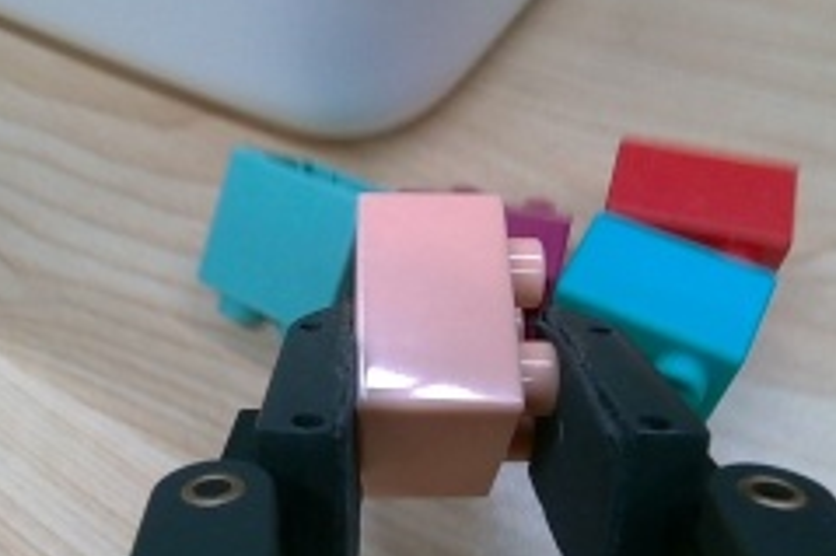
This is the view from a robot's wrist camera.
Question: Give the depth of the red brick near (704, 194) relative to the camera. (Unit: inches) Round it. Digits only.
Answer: 5

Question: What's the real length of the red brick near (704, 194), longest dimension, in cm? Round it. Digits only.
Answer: 3

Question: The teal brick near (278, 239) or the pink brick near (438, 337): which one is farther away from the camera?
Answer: teal brick

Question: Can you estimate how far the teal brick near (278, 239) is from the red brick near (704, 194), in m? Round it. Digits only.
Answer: 0.08

